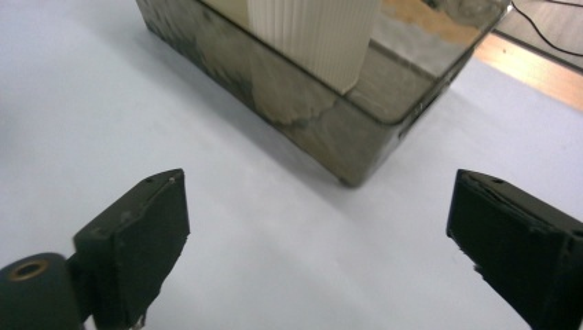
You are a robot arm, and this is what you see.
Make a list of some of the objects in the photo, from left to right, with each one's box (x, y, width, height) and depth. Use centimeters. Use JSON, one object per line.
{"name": "gray translucent plastic bin", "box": [138, 0, 369, 186], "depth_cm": 26.9}
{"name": "white ribbed container", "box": [248, 0, 133, 94], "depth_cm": 19.3}

